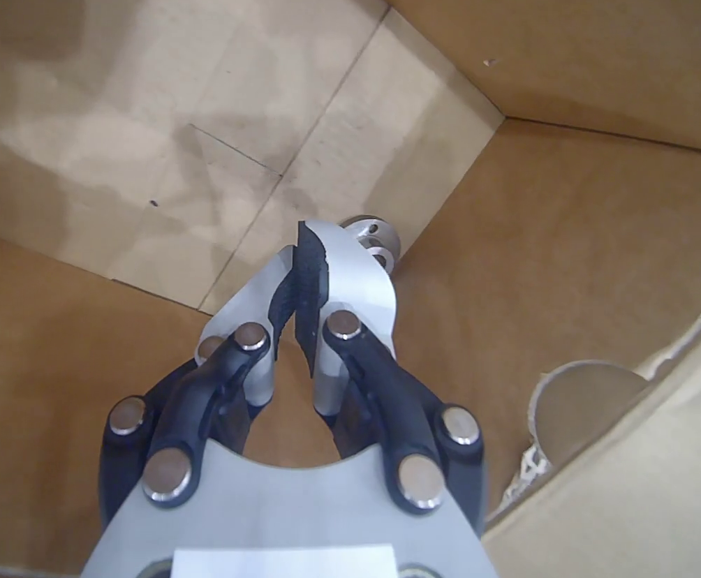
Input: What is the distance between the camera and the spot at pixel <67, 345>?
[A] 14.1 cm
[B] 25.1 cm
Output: A
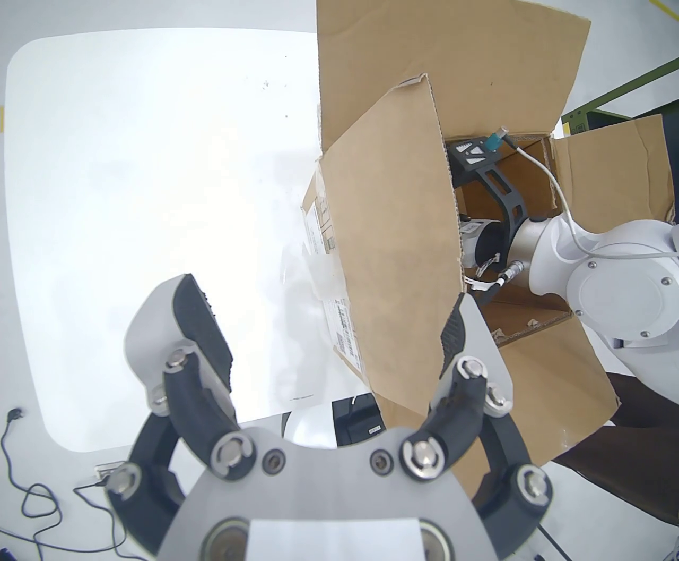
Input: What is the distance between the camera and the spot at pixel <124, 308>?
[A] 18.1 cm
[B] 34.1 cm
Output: B
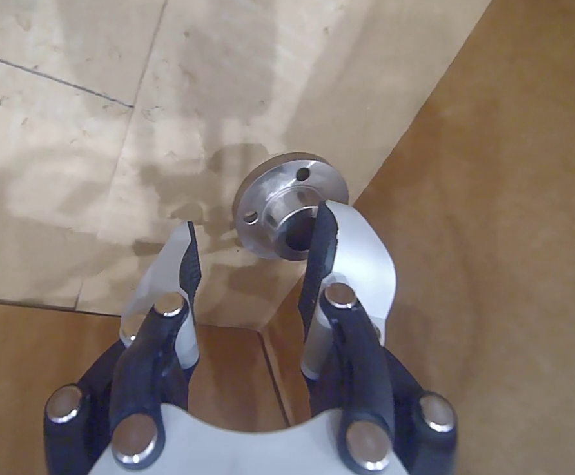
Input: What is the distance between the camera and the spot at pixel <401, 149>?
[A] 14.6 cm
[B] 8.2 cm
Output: A
